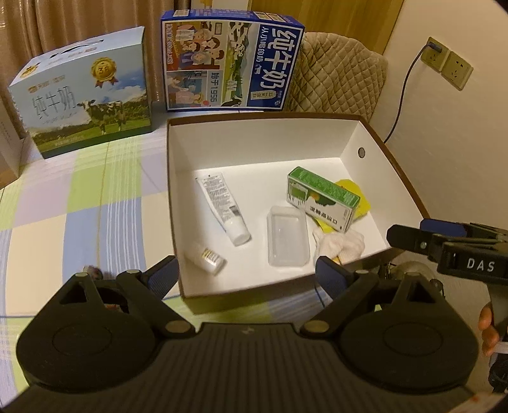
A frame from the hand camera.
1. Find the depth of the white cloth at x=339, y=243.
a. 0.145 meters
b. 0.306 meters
b
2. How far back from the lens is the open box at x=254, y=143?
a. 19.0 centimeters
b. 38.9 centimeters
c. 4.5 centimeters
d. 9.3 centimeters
b
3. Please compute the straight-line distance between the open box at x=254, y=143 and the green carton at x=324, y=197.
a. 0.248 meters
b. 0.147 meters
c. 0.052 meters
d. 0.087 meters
b
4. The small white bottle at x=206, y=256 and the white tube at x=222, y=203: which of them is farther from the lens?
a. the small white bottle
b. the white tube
b
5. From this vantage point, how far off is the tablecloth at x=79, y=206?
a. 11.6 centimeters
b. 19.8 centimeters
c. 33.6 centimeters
c
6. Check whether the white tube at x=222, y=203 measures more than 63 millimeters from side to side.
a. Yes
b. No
b
